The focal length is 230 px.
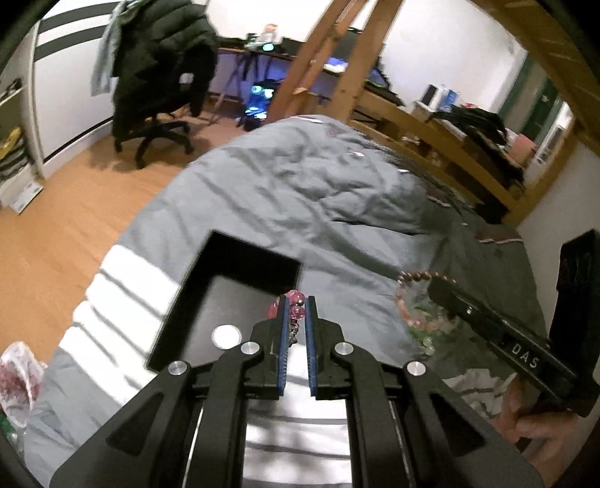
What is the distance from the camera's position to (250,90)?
1552 mm

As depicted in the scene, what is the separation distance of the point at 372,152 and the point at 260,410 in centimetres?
58.0

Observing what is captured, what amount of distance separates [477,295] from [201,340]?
1.980 feet

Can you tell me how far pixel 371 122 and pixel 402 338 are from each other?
198.7cm

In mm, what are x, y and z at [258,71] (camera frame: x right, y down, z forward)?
(-327, -1495, 1496)

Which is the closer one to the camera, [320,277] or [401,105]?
[320,277]

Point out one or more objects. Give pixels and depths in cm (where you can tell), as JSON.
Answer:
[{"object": "open black jewelry box", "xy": [210, 274], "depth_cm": 29.4}, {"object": "plastic bag", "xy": [19, 375]}, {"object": "pink bead bracelet", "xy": [294, 300]}, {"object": "office chair", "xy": [156, 131], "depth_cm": 115.6}, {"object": "round white disc", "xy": [226, 335], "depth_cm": 25.0}]

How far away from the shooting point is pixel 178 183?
13.63 inches

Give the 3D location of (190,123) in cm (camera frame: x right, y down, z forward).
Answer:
(-90.1, -106.3, 158.2)

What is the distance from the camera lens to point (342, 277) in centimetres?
35.6

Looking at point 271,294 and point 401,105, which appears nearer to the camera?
point 271,294

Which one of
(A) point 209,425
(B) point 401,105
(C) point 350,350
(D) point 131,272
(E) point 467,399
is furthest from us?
(B) point 401,105

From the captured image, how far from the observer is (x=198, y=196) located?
0.35 m

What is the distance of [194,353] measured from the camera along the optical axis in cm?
22.6

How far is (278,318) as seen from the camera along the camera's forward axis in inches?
3.81

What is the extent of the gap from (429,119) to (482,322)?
1468 mm

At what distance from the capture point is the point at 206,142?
57.39 inches

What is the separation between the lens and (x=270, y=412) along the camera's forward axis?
211mm
